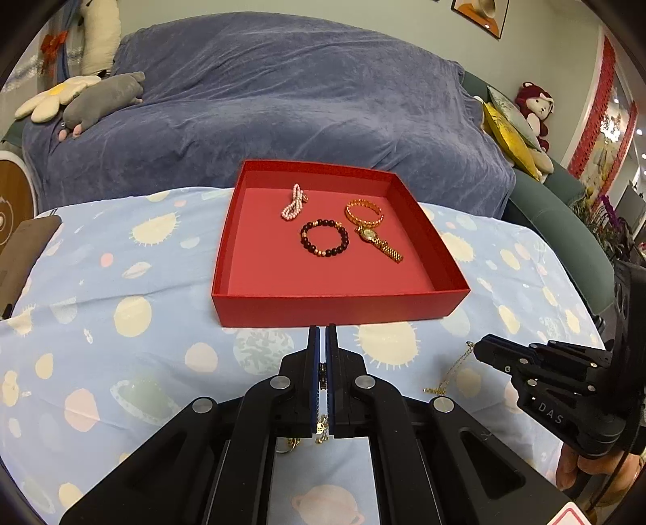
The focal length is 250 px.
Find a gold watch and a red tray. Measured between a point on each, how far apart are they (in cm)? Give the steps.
Gold watch: at (366, 234), depth ≈ 31.8 cm
Red tray: at (267, 281), depth ≈ 25.0 cm
Offset across the image ≈ 12.6 cm
Depth offset = 31.8 - 25.0 = 6.8 cm
Distance = √(offset across the image² + depth offset²) = √(12.6² + 6.8²) = 14.3 cm
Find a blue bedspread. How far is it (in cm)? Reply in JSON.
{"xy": [236, 86], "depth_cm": 78.6}
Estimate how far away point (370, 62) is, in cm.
89.5
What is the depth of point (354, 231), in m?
0.33
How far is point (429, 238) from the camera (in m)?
0.29
